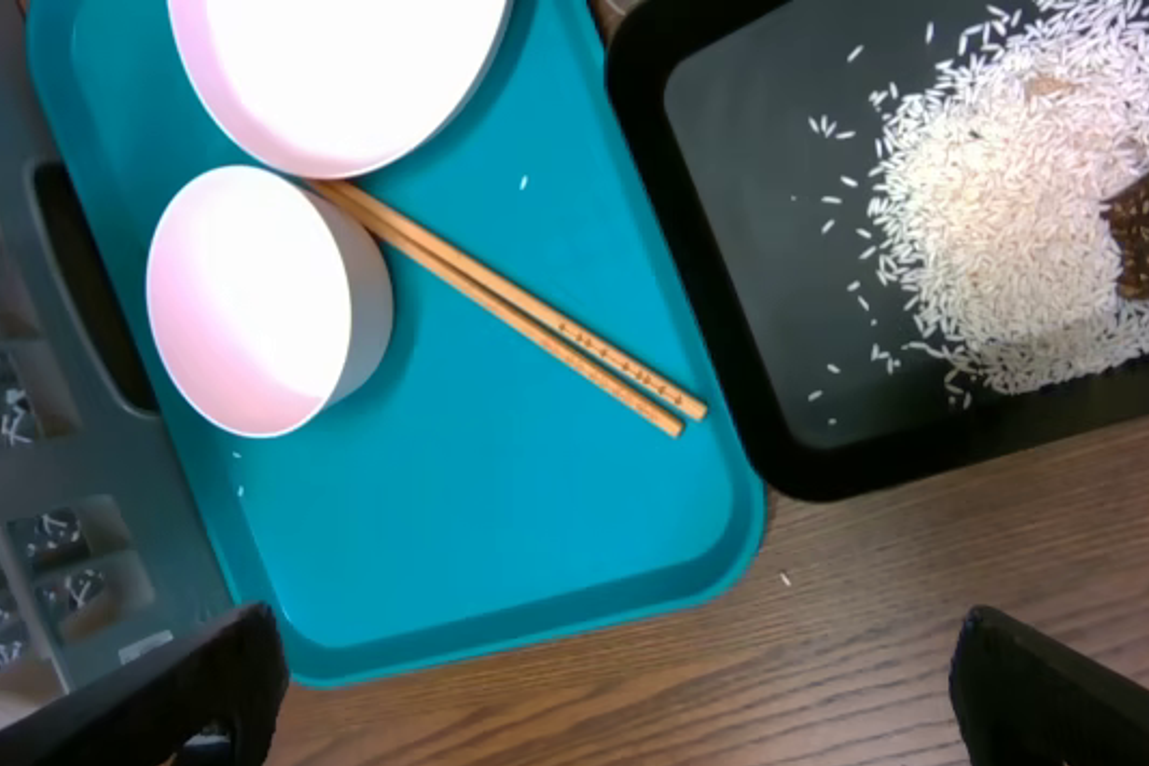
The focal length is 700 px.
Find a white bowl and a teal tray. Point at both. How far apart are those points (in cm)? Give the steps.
White bowl: at (268, 281), depth: about 34.8 cm
Teal tray: at (479, 518), depth: about 34.1 cm
Difference in the image plane: about 15.9 cm
Depth difference = 34.8 - 34.1 = 0.7 cm
Straight-line distance = sqrt(difference in the image plane^2 + depth difference^2) = sqrt(15.9^2 + 0.7^2) = 15.9 cm
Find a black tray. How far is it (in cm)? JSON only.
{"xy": [781, 324], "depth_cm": 27.8}
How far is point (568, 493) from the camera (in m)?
0.322
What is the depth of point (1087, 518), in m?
0.253
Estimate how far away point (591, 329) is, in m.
0.306
